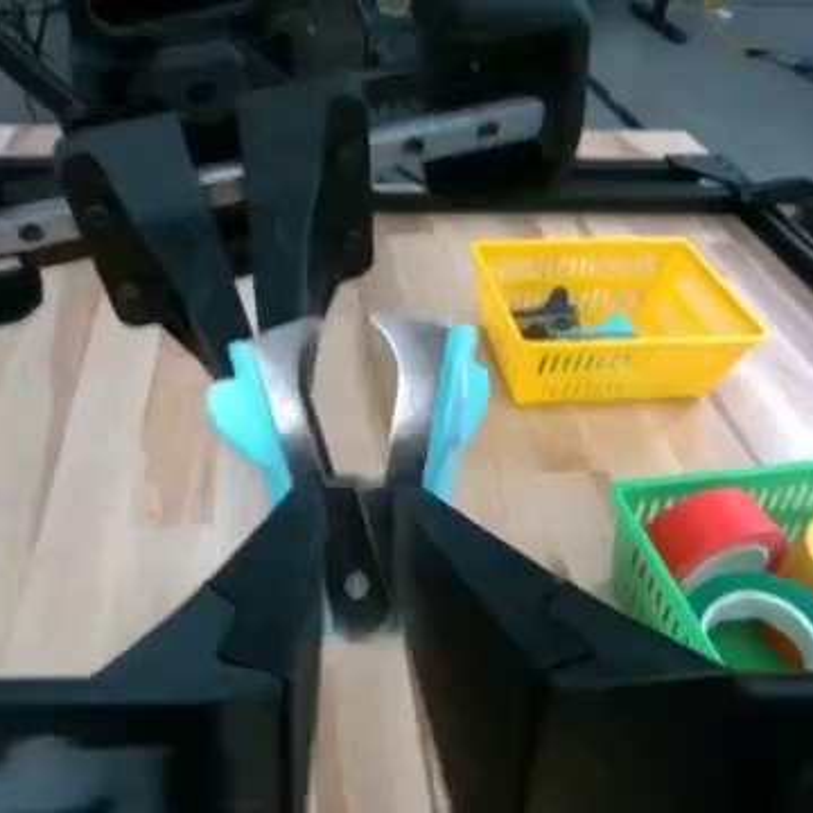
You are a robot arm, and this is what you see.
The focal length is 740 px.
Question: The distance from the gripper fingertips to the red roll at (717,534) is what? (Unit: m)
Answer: about 0.259 metres

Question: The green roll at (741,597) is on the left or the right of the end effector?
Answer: right

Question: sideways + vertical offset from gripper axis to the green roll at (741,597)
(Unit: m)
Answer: 0.172 metres right and 0.127 metres down

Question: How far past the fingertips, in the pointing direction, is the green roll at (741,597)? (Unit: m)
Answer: about 0.161 metres

